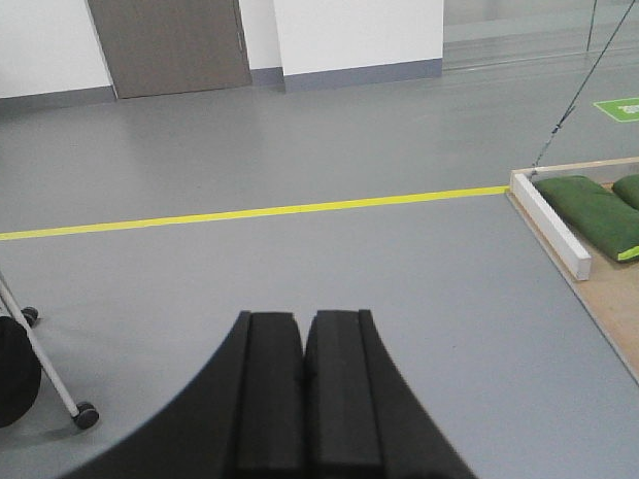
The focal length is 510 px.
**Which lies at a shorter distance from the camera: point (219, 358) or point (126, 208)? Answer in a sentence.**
Out of point (219, 358) and point (126, 208), closest to the camera is point (219, 358).

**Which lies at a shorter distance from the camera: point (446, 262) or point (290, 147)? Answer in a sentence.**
Out of point (446, 262) and point (290, 147), closest to the camera is point (446, 262).

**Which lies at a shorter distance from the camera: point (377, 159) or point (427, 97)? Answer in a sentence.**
Out of point (377, 159) and point (427, 97), closest to the camera is point (377, 159).

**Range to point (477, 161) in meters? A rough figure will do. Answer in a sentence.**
Point (477, 161) is at a depth of 2.1 m.

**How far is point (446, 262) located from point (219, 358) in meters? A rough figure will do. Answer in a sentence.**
The distance of point (446, 262) from point (219, 358) is about 1.5 m.

